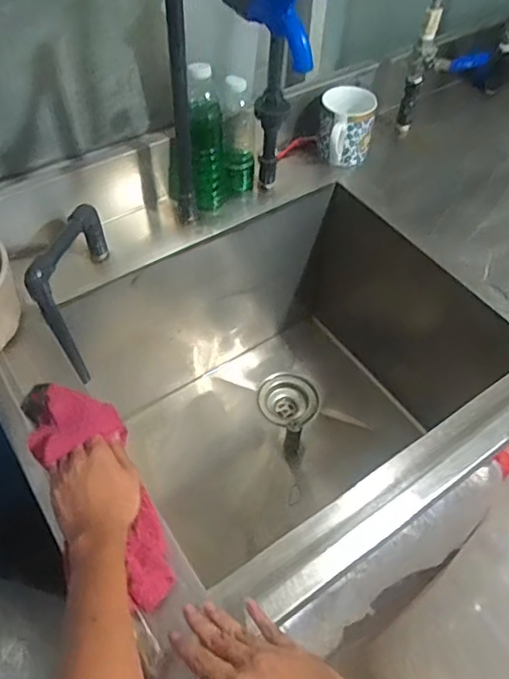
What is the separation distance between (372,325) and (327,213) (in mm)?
226

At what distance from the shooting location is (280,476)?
94.6 cm

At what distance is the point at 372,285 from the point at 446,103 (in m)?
0.45

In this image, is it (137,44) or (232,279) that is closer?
(137,44)

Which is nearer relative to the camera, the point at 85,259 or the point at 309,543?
the point at 309,543

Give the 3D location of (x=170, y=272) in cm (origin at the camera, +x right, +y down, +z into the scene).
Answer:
(-15.9, -12.5, 102.1)

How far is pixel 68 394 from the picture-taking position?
60.5cm

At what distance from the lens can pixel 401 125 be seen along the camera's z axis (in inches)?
38.86

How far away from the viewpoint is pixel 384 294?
0.95 meters

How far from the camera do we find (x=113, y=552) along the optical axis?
1.549 feet

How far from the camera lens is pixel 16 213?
0.74m

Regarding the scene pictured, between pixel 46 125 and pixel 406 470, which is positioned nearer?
pixel 406 470

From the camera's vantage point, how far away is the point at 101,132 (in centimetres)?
87.8

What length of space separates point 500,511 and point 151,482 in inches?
22.84

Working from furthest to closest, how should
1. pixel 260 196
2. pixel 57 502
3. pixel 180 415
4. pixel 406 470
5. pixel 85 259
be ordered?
pixel 180 415 → pixel 260 196 → pixel 85 259 → pixel 406 470 → pixel 57 502

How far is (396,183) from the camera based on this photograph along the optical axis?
1.03 m

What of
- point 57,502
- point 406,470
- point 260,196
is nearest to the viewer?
point 57,502

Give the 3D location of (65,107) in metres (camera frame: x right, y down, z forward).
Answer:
(-0.286, -0.351, 0.819)

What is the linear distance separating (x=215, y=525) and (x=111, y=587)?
1.594 feet

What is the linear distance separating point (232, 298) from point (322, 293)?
0.18m

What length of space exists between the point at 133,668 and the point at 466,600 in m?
0.47

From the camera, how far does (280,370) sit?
3.646 feet

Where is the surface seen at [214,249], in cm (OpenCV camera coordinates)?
(-7.5, -16.9, 101.6)
